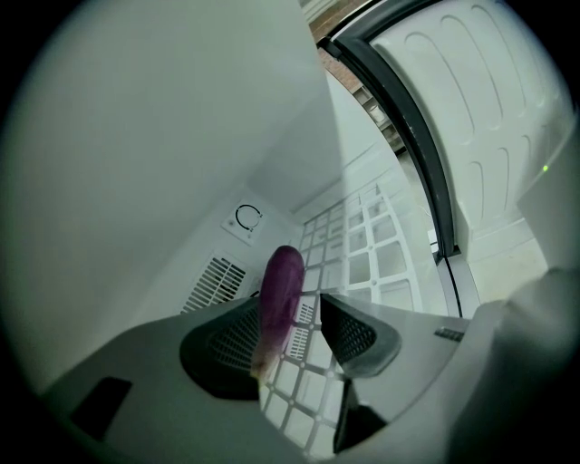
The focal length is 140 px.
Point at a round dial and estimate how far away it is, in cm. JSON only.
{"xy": [246, 215], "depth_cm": 19.5}
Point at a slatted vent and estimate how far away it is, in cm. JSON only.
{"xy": [217, 277], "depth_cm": 13.8}
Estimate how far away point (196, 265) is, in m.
0.126
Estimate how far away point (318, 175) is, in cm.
18.2
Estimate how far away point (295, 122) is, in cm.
13.8
